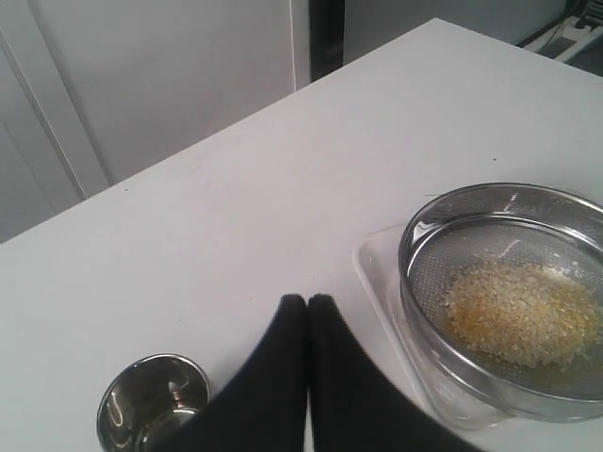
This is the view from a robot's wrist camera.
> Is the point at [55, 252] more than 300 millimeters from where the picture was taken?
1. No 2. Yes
2. Yes
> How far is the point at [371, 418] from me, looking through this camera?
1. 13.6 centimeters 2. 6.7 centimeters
2. 6.7 centimeters
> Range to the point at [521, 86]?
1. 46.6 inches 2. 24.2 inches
2. 24.2 inches
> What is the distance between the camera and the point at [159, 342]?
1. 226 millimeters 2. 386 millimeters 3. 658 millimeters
2. 386 millimeters
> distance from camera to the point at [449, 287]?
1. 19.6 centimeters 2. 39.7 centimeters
2. 39.7 centimeters
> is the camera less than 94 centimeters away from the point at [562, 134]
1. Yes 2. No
1. Yes
